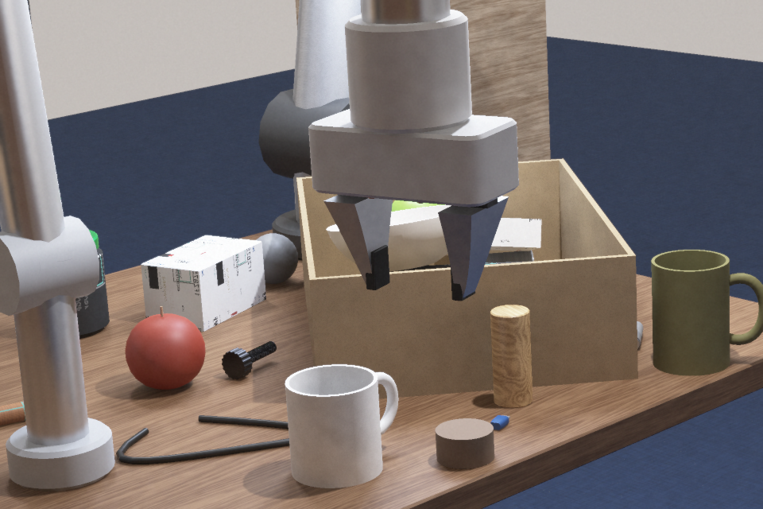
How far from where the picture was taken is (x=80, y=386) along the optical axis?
1.579 meters

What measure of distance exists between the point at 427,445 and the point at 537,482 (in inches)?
3.94

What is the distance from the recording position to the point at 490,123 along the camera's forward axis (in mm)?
1102

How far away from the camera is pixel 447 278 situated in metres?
1.712

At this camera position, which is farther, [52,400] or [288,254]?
[288,254]

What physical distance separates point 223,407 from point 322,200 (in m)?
0.412

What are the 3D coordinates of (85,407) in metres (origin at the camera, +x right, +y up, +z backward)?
(-0.251, -0.130, -1.590)

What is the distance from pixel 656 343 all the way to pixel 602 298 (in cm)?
8.1

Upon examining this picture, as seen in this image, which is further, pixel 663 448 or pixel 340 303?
pixel 663 448

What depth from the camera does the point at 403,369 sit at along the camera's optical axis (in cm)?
173.2

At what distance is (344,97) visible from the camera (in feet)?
7.135

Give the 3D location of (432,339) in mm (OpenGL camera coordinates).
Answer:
(47, -79, -1727)

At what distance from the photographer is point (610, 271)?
1.721m

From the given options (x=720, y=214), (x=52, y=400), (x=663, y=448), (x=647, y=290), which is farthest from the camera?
(x=720, y=214)

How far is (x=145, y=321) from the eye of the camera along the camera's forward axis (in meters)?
1.780

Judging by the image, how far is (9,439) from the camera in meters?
1.594

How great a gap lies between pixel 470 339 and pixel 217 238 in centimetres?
43.1
